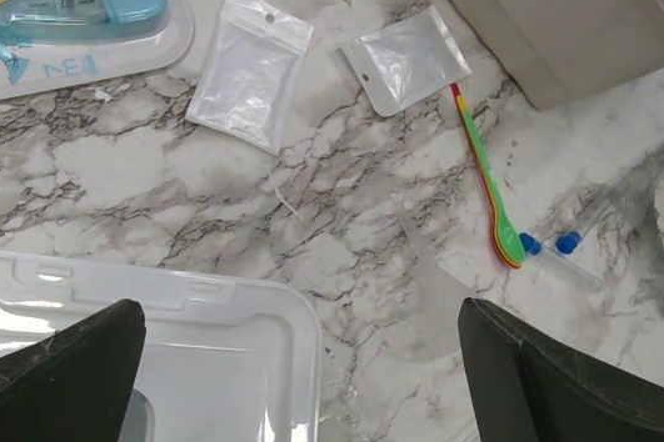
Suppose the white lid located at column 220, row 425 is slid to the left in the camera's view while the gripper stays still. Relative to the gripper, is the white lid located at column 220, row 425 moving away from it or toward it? away from it
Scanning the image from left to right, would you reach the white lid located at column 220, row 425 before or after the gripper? before
